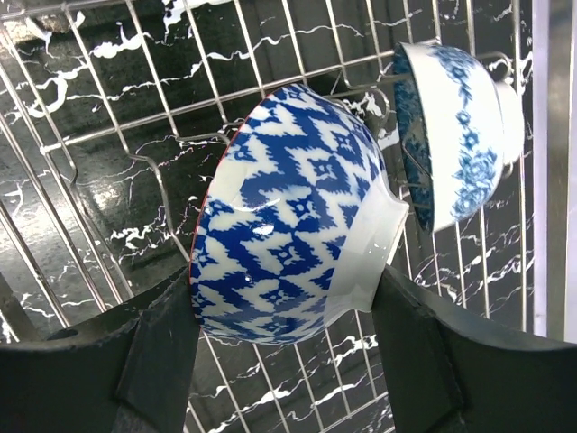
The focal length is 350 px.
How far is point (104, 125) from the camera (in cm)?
21.9
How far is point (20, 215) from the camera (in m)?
0.21
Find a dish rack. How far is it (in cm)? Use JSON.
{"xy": [427, 272], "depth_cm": 35.9}
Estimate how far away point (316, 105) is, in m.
0.13
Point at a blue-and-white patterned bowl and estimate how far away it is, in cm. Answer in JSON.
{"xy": [301, 220], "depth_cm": 11.0}
